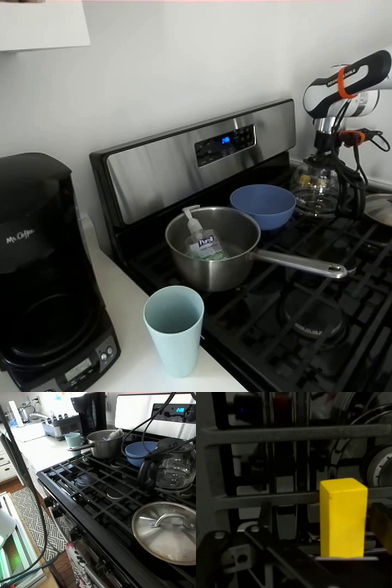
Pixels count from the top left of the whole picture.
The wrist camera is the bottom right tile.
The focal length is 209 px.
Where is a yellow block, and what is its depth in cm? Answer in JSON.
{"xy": [346, 522], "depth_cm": 14.4}
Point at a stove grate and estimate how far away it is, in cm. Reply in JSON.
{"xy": [252, 500], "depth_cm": 16.4}
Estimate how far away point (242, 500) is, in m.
0.163
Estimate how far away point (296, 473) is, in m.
0.202
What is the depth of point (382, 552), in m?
0.210
